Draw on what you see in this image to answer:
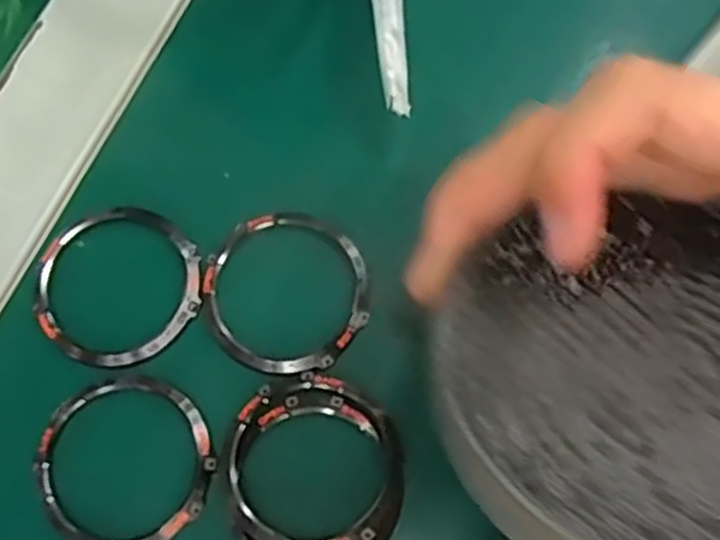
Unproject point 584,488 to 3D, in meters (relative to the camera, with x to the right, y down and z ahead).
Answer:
(0.048, 0.047, 0.171)

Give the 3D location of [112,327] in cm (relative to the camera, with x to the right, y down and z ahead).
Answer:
(-7.1, 1.6, 22.6)

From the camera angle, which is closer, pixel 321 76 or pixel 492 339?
pixel 492 339

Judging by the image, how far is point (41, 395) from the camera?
0.735ft

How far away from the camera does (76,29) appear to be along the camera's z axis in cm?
25.5

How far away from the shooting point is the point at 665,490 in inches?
6.73

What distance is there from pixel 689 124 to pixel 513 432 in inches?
3.01

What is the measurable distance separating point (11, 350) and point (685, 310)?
186mm

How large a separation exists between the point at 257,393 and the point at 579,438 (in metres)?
0.087

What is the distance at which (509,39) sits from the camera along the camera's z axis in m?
0.267

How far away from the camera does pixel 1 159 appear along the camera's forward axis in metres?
0.242

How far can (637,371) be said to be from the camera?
19.2 centimetres

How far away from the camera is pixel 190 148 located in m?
0.247

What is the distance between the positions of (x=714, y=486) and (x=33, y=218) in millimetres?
198

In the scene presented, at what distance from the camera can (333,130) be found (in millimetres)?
245

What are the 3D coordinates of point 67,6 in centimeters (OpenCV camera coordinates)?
(-9.4, -8.5, 25.7)

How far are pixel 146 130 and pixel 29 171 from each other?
37mm

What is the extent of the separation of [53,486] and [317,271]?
0.092 meters

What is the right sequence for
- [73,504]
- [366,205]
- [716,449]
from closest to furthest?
[716,449] < [73,504] < [366,205]

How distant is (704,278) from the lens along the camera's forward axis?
0.211m

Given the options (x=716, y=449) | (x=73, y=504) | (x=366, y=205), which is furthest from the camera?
(x=366, y=205)

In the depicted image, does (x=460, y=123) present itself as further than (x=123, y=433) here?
Yes

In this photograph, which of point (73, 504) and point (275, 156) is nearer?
point (73, 504)
